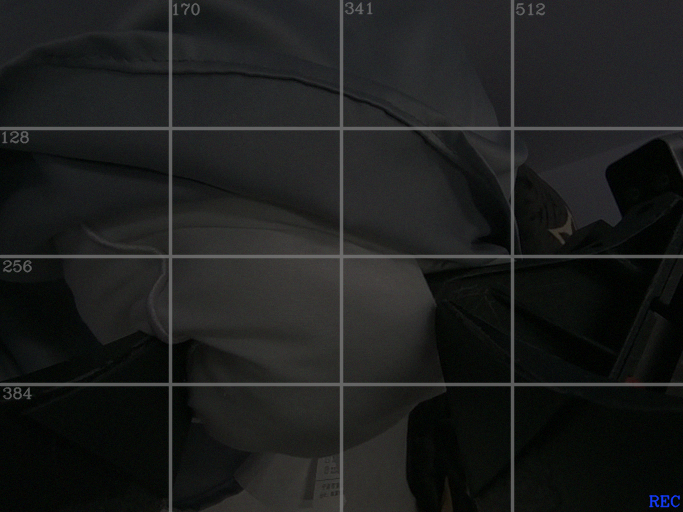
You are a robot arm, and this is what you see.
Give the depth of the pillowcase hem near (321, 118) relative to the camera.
That's 104 mm.
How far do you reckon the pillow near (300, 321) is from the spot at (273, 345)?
About 9 mm.
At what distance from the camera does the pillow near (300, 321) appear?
Looks like 107 mm.
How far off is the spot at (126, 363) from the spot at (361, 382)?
About 62 mm.
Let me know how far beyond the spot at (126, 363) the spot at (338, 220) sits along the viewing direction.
About 20 mm further away.
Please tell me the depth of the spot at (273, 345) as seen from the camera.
I'd say 107 mm.
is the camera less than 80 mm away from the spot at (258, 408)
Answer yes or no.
No.
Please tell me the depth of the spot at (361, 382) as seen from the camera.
121 mm or so.
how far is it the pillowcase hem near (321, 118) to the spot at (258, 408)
About 77 mm.
